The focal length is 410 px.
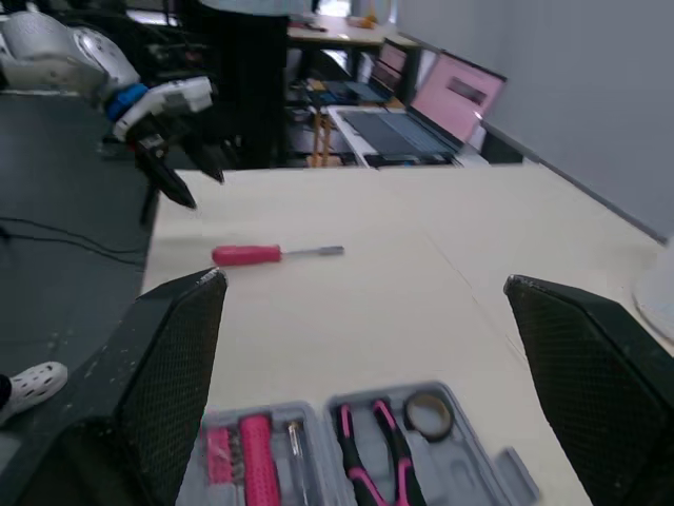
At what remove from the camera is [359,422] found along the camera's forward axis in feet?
1.137

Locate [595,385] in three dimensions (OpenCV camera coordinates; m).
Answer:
(0.044, 0.022, 0.069)

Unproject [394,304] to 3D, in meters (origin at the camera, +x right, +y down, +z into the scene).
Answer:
(0.067, 0.057, 0.486)

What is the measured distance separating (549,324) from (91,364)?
3.26 inches

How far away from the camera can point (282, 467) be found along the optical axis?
0.311 metres

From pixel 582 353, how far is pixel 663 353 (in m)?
0.012

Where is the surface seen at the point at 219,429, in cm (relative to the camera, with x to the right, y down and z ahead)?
(-9.5, 14.0, 32.9)

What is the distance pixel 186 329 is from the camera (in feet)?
0.249

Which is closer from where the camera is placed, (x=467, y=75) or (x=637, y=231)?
(x=637, y=231)

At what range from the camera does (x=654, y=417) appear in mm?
58

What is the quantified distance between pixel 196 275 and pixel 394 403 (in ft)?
1.010

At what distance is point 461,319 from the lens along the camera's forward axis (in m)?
0.473

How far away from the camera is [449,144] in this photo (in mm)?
1138

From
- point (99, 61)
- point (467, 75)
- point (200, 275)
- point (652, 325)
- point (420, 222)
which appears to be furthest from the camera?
point (467, 75)

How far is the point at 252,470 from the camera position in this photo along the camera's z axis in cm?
30.1

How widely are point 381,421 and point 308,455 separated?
0.222 ft

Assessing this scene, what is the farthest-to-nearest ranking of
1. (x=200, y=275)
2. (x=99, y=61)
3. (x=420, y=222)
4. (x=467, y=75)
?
(x=467, y=75) → (x=420, y=222) → (x=99, y=61) → (x=200, y=275)

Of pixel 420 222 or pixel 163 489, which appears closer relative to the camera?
pixel 163 489

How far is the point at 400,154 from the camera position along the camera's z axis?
42.03 inches

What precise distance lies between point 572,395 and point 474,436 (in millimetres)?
291

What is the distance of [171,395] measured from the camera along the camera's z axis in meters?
0.068

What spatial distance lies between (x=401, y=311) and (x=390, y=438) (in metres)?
0.170

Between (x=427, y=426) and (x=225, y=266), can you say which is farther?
(x=225, y=266)
